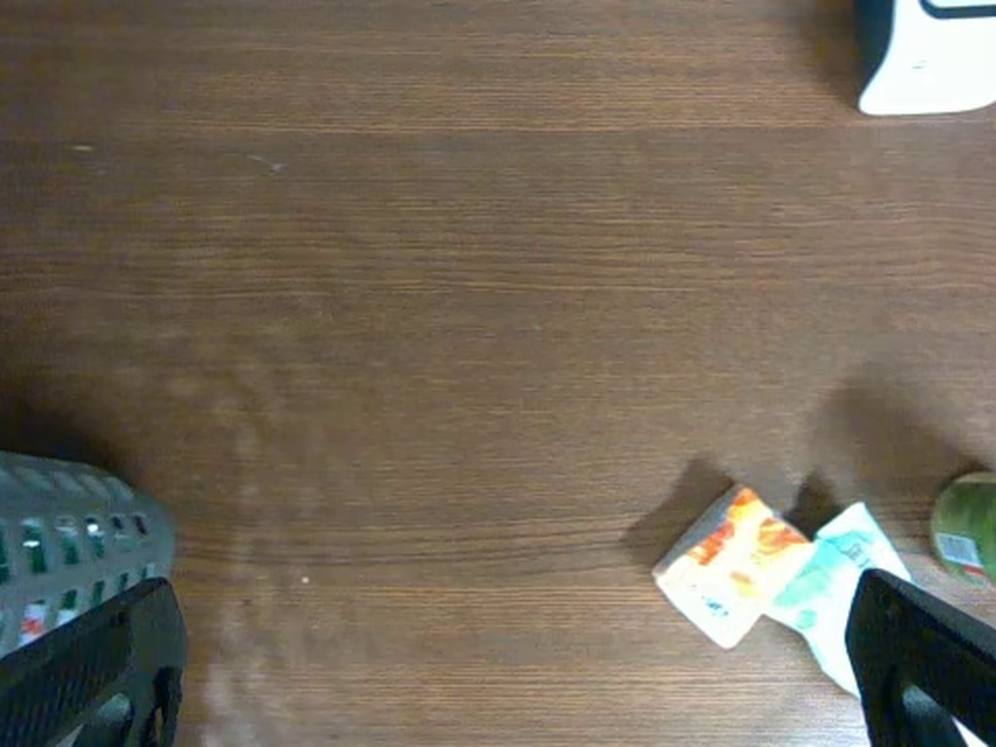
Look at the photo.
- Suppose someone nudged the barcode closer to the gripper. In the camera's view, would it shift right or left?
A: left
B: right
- A: left
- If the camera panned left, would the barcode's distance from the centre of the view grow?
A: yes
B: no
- A: yes
